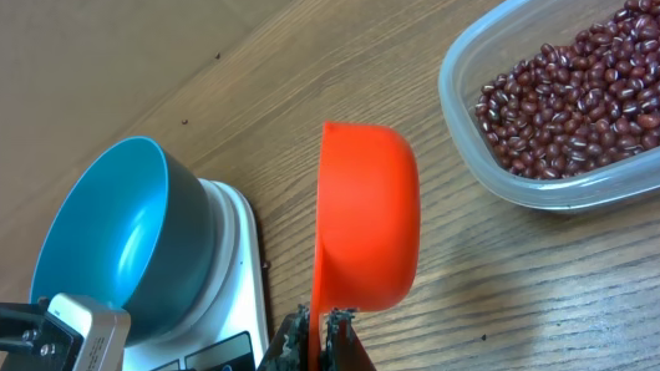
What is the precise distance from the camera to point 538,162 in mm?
200

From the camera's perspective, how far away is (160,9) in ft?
1.53

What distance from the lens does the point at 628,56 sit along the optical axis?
0.652ft

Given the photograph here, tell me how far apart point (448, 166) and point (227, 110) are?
0.916 ft

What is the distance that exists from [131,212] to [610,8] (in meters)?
0.39

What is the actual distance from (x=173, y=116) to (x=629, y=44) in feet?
1.57

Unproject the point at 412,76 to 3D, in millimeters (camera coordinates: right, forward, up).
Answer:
(67, 328, 88)

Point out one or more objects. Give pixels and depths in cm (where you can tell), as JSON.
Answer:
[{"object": "orange scoop", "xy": [366, 220]}, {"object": "clear tub", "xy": [579, 191]}, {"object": "beans", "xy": [605, 79], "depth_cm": 19.8}]

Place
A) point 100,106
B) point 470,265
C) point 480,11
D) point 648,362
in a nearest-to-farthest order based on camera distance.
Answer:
point 648,362 < point 470,265 < point 480,11 < point 100,106

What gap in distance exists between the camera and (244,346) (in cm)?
28.2

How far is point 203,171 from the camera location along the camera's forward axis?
0.44 meters

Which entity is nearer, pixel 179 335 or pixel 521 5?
pixel 521 5

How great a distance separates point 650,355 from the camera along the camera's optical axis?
0.18 m

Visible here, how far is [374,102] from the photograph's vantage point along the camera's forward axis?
0.34 metres

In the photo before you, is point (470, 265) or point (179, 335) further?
point (179, 335)

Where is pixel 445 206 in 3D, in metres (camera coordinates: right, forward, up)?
(0.076, 0.266, -0.014)

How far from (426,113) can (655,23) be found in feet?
0.46

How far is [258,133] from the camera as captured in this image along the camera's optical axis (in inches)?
16.12
